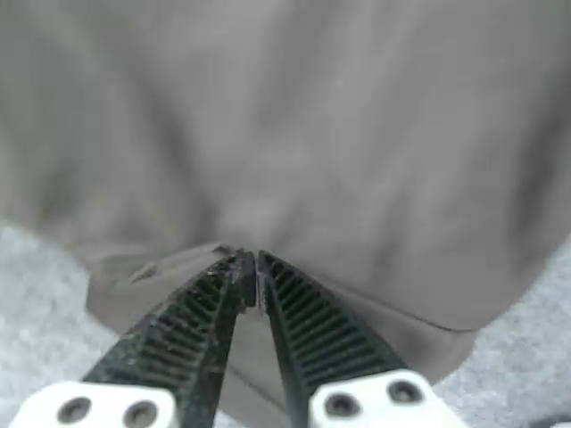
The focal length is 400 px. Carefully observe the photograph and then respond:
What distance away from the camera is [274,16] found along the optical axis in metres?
0.120

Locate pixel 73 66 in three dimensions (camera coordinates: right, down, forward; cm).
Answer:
(-6.5, -4.5, 12.7)

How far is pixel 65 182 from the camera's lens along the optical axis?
0.452 feet

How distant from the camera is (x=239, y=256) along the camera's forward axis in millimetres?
127

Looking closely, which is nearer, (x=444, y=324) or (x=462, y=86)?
(x=462, y=86)

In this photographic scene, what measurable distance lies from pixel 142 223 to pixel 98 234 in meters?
0.016

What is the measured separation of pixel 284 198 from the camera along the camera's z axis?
13.6 cm

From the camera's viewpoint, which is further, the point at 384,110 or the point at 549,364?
the point at 549,364

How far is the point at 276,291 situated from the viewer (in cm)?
11.1

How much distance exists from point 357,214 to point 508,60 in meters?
0.064

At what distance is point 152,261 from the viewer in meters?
0.146

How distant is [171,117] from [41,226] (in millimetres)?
62

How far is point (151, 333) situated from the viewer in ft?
0.303

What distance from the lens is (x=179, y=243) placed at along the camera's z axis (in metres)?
0.144

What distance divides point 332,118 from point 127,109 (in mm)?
65

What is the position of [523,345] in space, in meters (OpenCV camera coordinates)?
(0.094, 0.052, 0.157)

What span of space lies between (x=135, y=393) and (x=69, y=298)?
0.312ft

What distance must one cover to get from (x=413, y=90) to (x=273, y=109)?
4.3 cm

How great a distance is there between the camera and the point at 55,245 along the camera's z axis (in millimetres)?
146

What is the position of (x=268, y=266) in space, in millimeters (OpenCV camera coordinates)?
(-3, 17, 121)
